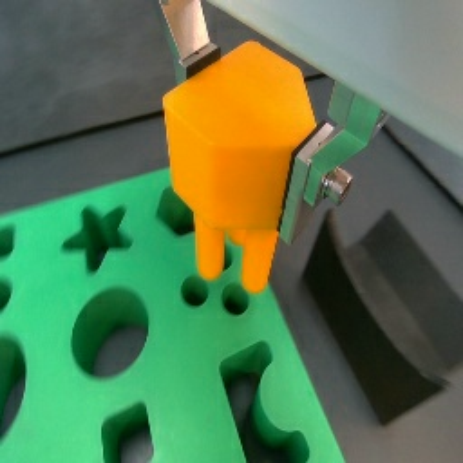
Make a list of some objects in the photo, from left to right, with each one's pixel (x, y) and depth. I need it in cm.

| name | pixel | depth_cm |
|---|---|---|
| green shape sorting board | [75, 270] | 22.0 |
| black curved plastic part | [398, 326] | 26.3 |

